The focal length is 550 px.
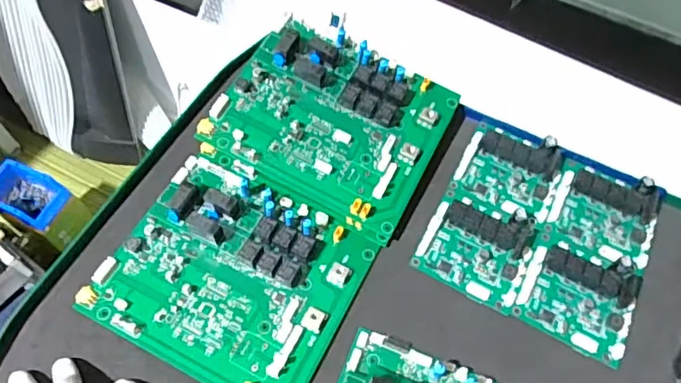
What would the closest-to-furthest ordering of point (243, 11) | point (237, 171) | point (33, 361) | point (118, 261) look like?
point (33, 361) → point (118, 261) → point (237, 171) → point (243, 11)

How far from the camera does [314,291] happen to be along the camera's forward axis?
0.467 meters

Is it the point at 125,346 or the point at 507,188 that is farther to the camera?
the point at 507,188

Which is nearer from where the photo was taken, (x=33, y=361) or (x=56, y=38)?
(x=33, y=361)

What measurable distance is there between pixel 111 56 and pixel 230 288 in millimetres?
967

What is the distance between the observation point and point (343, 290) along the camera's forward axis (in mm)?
470

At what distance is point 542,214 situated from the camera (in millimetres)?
514

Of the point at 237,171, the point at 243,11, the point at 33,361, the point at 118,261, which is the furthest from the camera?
the point at 243,11

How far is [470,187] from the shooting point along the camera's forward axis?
526 millimetres

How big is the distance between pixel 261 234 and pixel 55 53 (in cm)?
100.7

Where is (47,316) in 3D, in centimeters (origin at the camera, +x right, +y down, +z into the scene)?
(-24.1, 10.2, 44.9)

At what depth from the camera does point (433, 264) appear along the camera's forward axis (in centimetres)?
48.6

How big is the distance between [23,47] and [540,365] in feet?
4.238

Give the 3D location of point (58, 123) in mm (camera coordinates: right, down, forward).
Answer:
(-723, -175, 1399)

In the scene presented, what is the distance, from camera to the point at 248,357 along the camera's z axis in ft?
1.437

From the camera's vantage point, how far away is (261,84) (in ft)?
1.738

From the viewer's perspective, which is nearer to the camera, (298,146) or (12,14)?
(298,146)

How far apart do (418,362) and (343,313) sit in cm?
7.3

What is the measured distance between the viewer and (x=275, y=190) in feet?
1.696

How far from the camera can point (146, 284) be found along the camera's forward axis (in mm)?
463

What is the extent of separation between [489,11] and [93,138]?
1.084 metres

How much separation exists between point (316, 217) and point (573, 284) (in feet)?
0.769

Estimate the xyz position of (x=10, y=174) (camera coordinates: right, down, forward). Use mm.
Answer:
(-725, -37, 1199)
